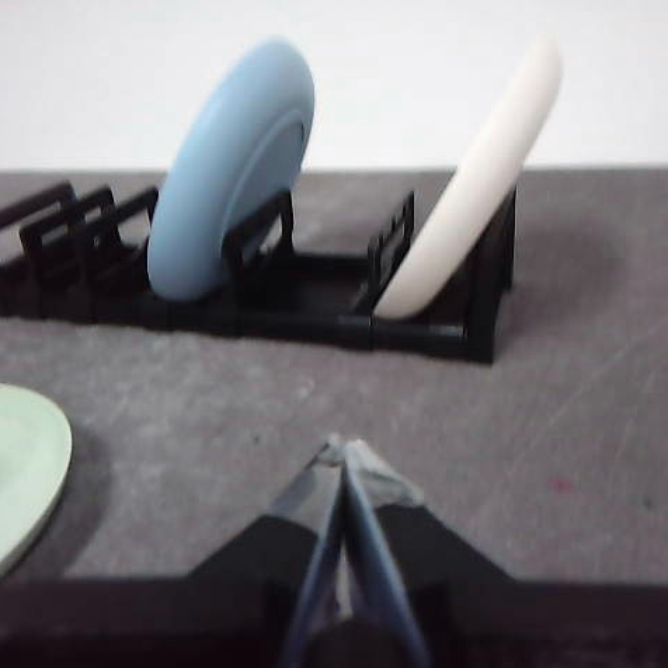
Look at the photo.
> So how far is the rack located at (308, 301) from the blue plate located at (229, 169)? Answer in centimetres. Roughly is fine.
14 centimetres
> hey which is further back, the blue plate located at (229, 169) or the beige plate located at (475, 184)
the blue plate
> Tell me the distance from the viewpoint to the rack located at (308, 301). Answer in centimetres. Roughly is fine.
48 centimetres
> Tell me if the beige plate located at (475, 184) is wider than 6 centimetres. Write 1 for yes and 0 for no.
0
